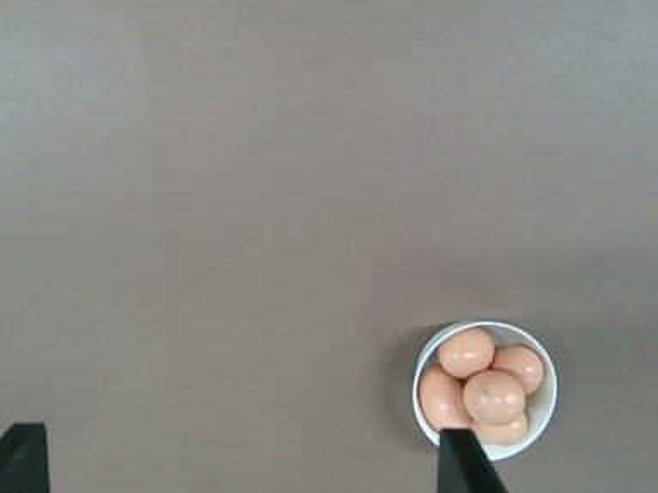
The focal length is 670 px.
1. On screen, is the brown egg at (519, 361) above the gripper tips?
Yes
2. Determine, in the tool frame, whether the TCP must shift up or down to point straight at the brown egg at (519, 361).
down
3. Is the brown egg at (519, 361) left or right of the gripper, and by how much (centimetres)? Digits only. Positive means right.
+20.0
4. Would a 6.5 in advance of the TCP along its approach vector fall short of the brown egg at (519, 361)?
Yes
